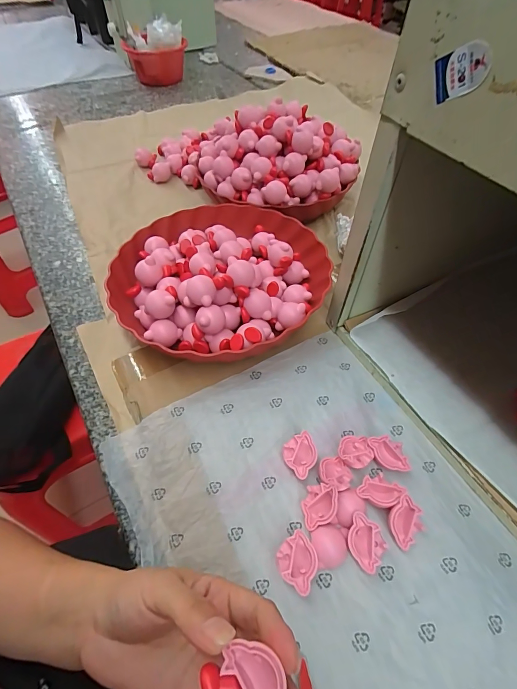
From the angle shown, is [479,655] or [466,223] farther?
[466,223]

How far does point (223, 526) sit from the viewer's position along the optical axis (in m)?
0.268

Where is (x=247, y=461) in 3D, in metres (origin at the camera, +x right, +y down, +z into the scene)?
(-0.009, 0.100, 0.295)

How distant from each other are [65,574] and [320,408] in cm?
23.1

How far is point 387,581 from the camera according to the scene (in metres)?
0.248

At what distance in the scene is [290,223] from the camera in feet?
1.457

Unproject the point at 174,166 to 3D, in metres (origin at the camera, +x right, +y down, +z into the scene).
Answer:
(-0.145, -0.308, 0.598)

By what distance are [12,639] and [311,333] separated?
13.19 inches

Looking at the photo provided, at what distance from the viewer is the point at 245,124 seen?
50.6cm

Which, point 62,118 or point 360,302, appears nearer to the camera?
point 360,302

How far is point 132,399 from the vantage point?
33.5cm

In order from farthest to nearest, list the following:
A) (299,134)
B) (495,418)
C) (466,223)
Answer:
(299,134) → (466,223) → (495,418)

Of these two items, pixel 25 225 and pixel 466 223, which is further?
pixel 25 225

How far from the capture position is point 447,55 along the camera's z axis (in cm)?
17.7

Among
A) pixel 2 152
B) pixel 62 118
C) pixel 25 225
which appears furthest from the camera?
pixel 62 118

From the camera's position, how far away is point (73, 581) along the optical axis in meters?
0.223

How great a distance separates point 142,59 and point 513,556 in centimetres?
110.6

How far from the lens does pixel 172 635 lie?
0.652 feet

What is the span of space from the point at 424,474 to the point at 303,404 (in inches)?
4.60

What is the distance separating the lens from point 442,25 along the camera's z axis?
17.5cm

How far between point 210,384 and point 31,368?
1.319 feet

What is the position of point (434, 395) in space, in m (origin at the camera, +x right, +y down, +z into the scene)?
(0.165, 0.048, 0.324)

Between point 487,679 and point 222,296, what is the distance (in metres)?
0.344
